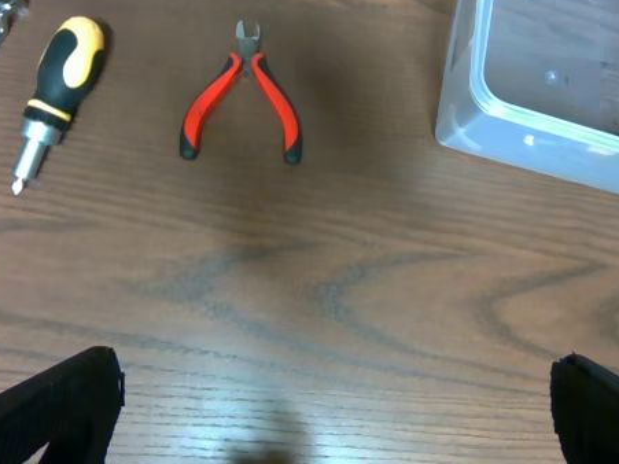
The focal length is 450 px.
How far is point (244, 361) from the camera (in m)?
0.287
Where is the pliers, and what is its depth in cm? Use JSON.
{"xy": [246, 61], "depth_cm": 31.9}
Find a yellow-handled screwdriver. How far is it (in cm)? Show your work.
Position in the image: (72, 59)
Edges: (15, 176), (92, 21)
Apparent size = sqrt((92 - 15)^2 + (176 - 21)^2) = 173 px
True size ≈ 11.0 cm
Depth = focal length * true size / apparent size = 450 * 11.0 / 173 = 28.6 cm
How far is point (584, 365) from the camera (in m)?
0.085
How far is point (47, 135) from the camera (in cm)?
27.6
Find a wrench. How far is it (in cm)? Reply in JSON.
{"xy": [8, 4], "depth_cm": 29.4}
